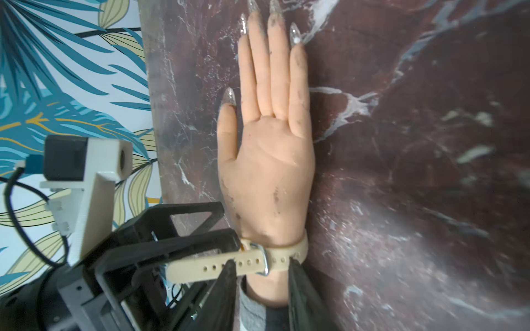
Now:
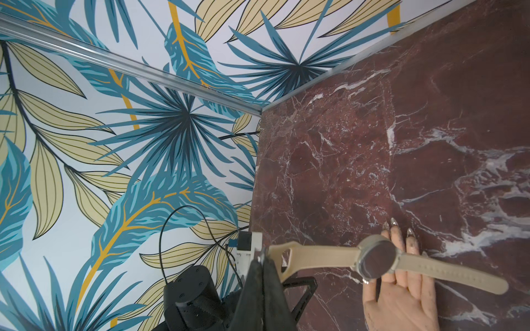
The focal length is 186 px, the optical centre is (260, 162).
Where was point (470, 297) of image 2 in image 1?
[344, 83]
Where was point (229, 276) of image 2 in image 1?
hidden
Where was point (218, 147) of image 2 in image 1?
[81, 50]
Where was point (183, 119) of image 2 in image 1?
out of view
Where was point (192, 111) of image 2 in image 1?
out of view
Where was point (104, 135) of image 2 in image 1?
out of view
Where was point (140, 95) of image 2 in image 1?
out of view
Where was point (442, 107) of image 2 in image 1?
out of view
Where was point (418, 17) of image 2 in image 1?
out of view
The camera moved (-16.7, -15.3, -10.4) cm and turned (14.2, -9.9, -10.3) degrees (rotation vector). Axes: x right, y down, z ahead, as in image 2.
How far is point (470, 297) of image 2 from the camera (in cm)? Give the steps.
Same point in image 1: (344, 83)
Lens distortion: small, but non-square pixels can throw off triangulation
Depth ~ 21.7 cm
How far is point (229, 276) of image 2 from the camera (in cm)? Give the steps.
Same point in image 1: hidden, so can't triangulate
Depth ~ 72.3 cm
